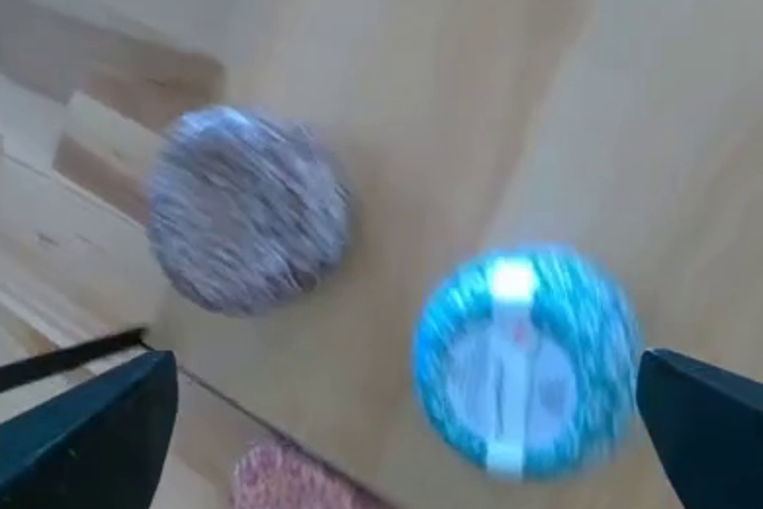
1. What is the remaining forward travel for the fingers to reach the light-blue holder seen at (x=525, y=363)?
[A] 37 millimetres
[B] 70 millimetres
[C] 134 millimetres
[A] 37 millimetres
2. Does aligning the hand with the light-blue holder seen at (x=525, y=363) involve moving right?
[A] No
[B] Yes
[B] Yes
